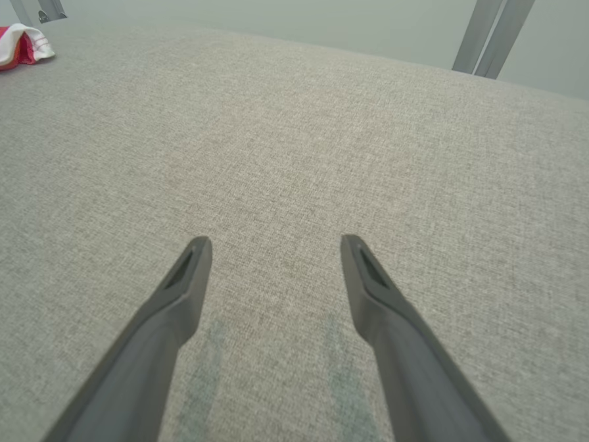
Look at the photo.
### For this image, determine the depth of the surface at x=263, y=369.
12.6 cm or so.

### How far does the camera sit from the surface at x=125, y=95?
It's about 24.7 cm away.

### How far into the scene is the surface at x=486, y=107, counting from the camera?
Roughly 25.5 cm from the viewpoint.

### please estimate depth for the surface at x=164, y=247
It's about 15.8 cm away.

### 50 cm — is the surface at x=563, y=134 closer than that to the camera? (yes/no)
Yes.

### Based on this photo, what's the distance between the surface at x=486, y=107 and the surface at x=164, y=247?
25.1 cm or so.

